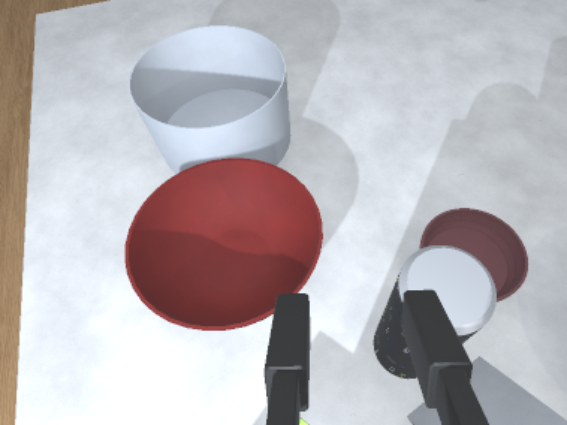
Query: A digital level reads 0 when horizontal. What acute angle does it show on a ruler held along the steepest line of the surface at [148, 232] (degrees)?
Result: 65
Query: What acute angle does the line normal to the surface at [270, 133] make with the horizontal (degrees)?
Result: 1
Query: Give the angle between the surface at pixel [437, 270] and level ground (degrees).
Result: 0
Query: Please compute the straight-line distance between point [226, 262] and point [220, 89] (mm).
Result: 232
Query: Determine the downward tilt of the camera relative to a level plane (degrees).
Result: 57
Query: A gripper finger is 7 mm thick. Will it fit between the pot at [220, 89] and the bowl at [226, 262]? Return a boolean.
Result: False
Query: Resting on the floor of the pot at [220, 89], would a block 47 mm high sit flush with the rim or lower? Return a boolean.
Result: True
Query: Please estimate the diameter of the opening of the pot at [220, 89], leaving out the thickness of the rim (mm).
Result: 145
